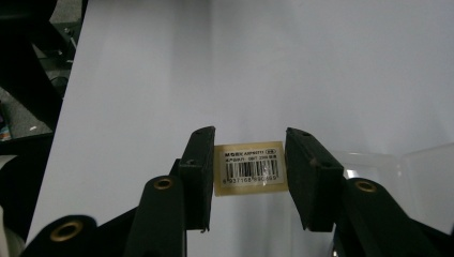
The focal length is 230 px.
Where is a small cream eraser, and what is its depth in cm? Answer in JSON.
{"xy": [250, 169], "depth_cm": 9.1}
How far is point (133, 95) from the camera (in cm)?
20.6
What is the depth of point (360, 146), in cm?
17.9
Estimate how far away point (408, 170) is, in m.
0.170
